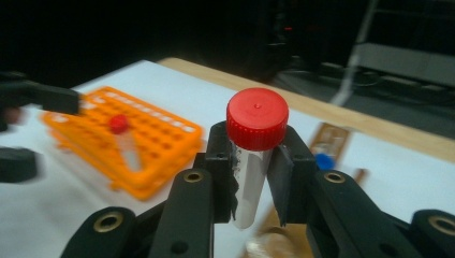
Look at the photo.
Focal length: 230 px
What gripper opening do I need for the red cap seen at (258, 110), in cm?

Approximately 2 cm.

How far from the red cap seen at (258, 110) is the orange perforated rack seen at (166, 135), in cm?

Approximately 26 cm.

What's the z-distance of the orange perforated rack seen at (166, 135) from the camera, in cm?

Approximately 32 cm.

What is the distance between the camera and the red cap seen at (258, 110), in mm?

Approximately 77 mm.

